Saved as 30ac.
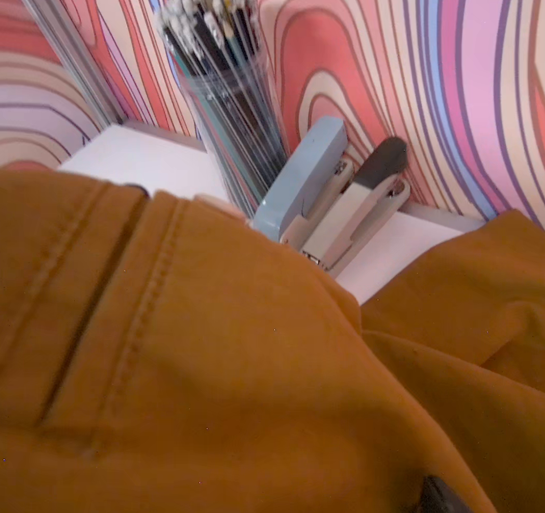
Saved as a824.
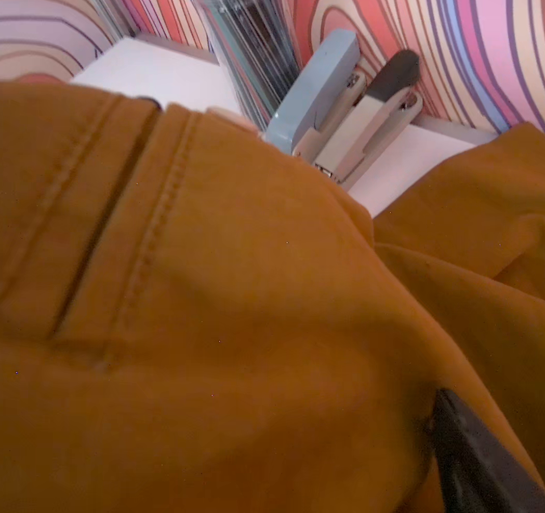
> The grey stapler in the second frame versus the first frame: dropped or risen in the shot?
risen
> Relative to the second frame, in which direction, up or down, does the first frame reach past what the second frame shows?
up
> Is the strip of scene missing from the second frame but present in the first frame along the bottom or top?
top
